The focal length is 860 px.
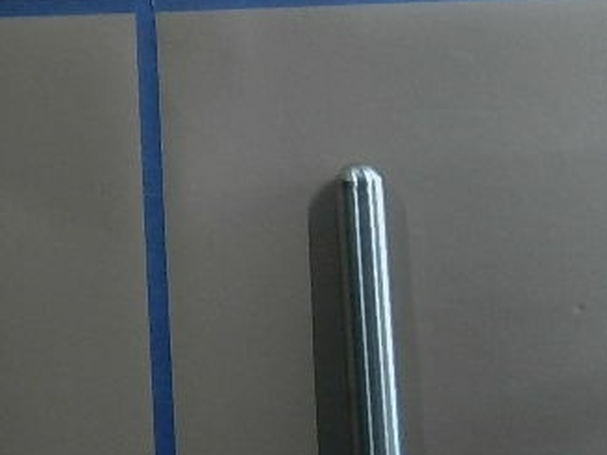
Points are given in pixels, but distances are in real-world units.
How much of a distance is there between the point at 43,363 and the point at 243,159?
13.5 cm

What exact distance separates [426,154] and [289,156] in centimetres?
6.7

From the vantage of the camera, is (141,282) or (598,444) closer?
(141,282)

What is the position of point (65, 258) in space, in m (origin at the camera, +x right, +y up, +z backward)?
(-0.113, -0.015, -0.404)

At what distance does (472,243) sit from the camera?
0.428 meters

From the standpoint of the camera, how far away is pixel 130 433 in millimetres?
412

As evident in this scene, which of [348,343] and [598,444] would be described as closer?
[348,343]

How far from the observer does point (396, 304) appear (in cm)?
42.5

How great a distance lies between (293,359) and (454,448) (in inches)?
3.52

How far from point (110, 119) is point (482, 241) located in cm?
19.0

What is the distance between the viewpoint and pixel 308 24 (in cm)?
41.3

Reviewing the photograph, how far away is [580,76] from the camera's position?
0.430 meters

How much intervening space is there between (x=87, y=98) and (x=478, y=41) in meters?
0.192

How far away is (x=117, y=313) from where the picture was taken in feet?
1.341

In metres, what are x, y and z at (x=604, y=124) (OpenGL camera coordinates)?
(0.148, 0.051, -0.433)

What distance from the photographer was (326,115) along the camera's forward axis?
0.416m

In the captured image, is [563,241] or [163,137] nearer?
[163,137]

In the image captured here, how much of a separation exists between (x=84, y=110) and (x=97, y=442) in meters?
0.158

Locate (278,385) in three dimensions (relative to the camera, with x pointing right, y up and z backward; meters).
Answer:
(-0.012, -0.075, -0.419)

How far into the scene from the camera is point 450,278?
428 millimetres

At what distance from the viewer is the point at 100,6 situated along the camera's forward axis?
401 millimetres
